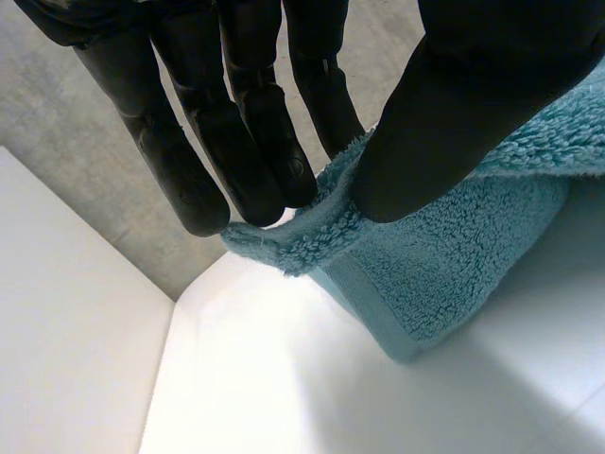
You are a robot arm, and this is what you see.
1. Assess if the point at (187, 378) is at a larger distance from the camera than the point at (471, 358). Answer yes or no.
Yes.
2. does the point at (564, 239) sit closer to the lens than the point at (332, 340) does
Answer yes or no.
Yes.
3. how far between the point at (96, 207) and the point at (187, 378)
Report lengths in centimetres.
35.3 cm.
